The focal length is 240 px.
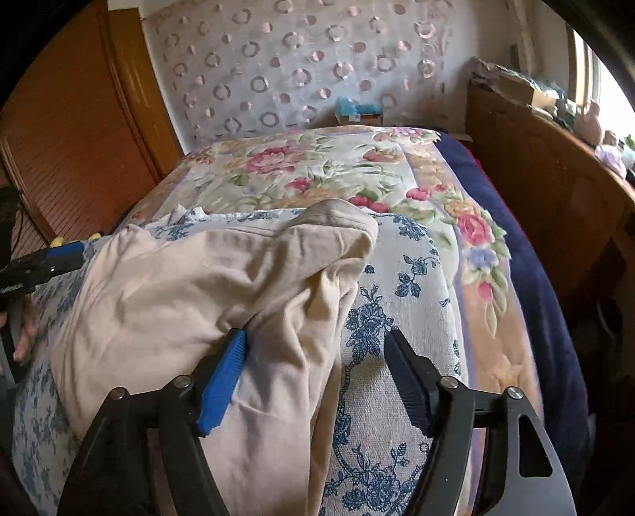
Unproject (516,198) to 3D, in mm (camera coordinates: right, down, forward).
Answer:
(1125, -411, 979)

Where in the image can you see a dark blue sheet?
(528, 278)

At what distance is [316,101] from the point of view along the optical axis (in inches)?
58.54

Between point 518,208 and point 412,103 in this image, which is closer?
point 518,208

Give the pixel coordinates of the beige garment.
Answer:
(206,286)

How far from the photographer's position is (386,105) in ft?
4.691

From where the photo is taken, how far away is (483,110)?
1072 millimetres

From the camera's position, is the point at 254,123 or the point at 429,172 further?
the point at 254,123

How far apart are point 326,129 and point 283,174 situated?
1.664 ft

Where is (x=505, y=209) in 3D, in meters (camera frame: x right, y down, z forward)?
(0.642, -0.209, 0.622)

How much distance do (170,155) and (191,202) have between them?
1241mm

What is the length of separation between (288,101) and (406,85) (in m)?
0.876

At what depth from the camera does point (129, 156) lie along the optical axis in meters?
0.842

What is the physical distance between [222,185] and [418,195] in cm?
76.0

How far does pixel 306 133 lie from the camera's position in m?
1.162

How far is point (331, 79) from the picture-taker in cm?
134.3

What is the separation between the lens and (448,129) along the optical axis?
146.2cm

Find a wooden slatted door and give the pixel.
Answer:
(68, 131)

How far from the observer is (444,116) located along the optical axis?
1391mm

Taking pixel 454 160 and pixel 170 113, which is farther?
pixel 170 113
